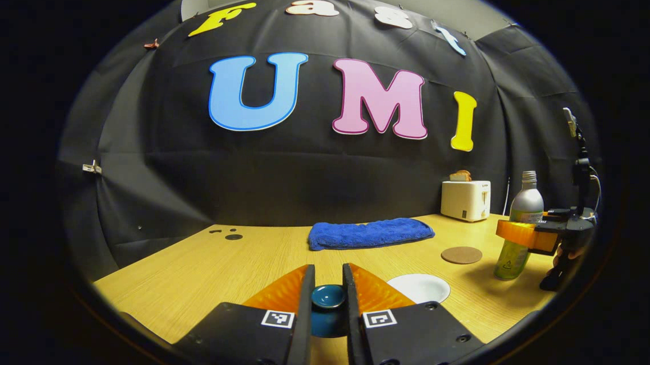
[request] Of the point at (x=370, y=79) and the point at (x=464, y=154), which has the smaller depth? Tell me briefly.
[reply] The nearer one is the point at (x=370, y=79).
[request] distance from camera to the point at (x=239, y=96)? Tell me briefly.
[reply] Around 47.5cm.
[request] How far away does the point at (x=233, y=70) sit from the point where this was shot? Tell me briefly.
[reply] Looks like 44.6cm.
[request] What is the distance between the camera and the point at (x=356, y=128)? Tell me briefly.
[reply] 57.5cm.
